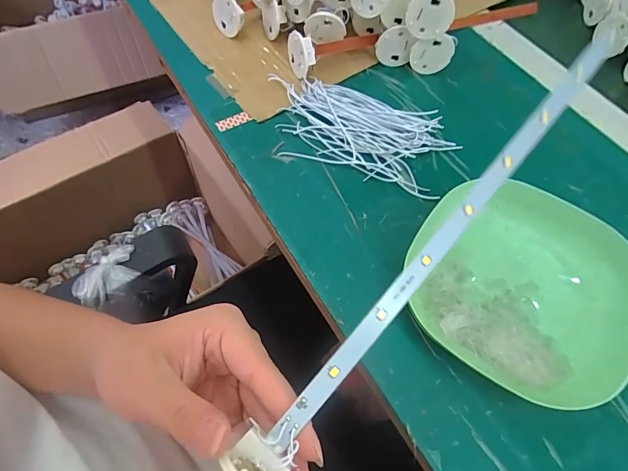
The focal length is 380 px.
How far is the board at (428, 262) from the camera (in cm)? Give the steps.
Edge pixels: (610, 33), (272, 449)
Actual span ≈ 25.6 cm
Span in the image = √((610 − 272)² + (449 − 33)²) = 536 px
Depth = focal length × actual span ÷ span in the image = 380 × 25.6 ÷ 536 = 18.1 cm
